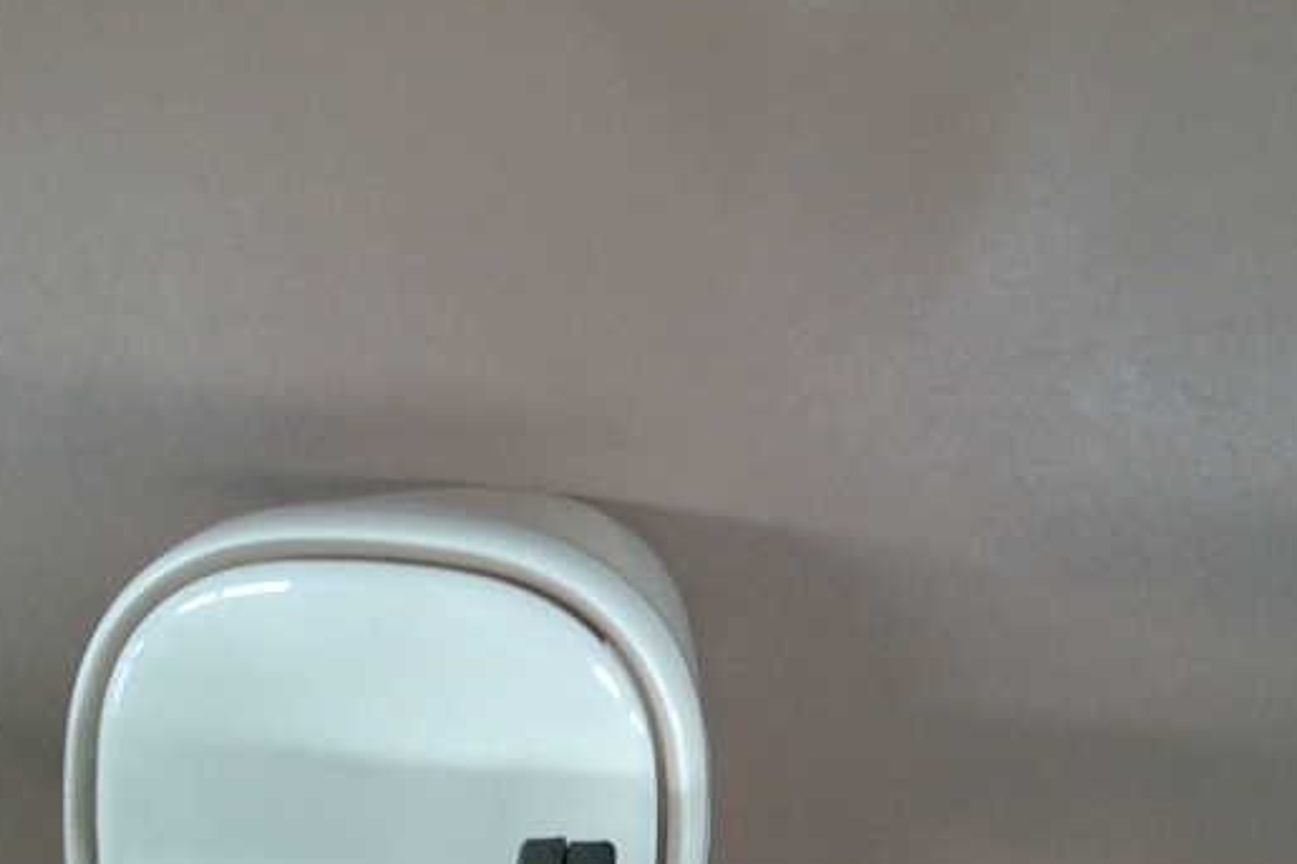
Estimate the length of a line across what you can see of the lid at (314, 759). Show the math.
Actual span: about 13.1 cm
Endpoints: (67, 800), (695, 698)
Span in the image = sqrt((695 - 67)^2 + (800 - 698)^2) = 636 px
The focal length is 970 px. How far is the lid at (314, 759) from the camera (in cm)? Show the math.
Depth = focal length * actual span / span in the image = 970 * 13.1 / 636 = 20.0 cm
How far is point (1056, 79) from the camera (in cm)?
29.5
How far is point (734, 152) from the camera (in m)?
0.303
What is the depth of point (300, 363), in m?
0.320
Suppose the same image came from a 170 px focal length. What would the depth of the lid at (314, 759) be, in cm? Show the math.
Depth = focal length * actual span / span in the image = 170 * 13.1 / 636 = 3.5 cm
